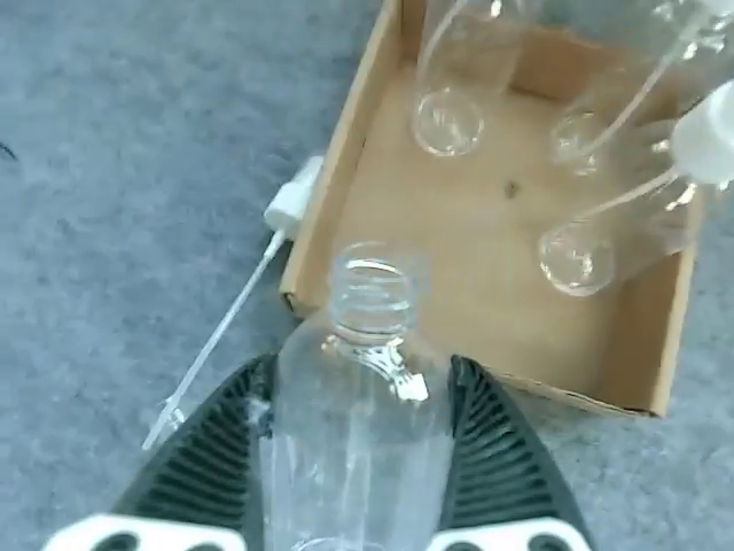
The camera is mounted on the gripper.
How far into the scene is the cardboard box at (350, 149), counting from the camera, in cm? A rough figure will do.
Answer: Approximately 23 cm
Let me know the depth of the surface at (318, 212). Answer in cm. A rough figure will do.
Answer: Approximately 21 cm
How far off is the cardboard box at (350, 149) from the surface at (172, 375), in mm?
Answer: Approximately 128 mm
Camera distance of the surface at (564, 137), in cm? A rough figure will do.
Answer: Approximately 26 cm
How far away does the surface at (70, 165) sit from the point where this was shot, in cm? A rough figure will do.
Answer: Approximately 25 cm
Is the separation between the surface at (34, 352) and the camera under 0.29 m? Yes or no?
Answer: Yes
